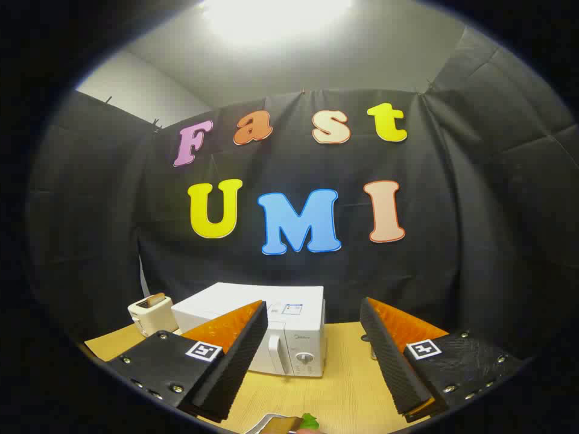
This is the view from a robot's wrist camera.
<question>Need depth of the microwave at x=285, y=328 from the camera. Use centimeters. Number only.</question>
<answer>34.8</answer>
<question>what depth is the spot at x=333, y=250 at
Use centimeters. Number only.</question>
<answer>76.6</answer>
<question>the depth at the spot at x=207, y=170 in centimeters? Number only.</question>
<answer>94.5</answer>
